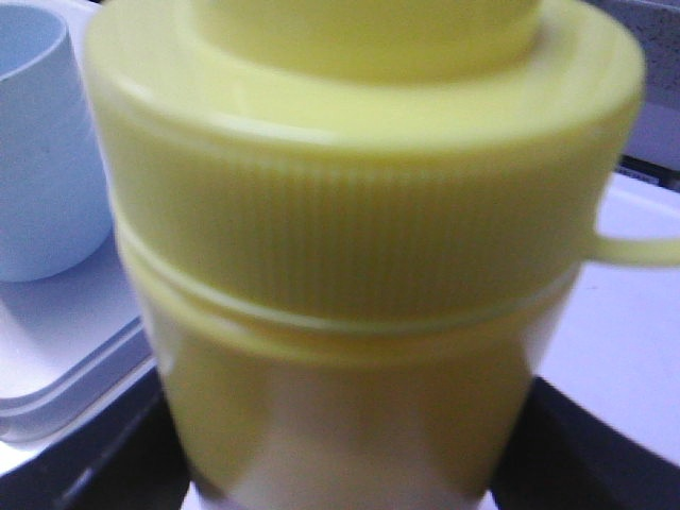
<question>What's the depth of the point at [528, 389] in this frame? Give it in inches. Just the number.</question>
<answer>3.4</answer>
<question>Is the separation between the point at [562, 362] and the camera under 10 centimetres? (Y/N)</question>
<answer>N</answer>
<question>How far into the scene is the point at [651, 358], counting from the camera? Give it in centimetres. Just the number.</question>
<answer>22.2</answer>
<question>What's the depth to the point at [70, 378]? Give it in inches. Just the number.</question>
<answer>7.0</answer>
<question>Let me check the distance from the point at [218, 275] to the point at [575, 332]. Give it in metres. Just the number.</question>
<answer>0.212</answer>
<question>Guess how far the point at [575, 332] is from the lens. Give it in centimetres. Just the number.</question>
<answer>23.2</answer>
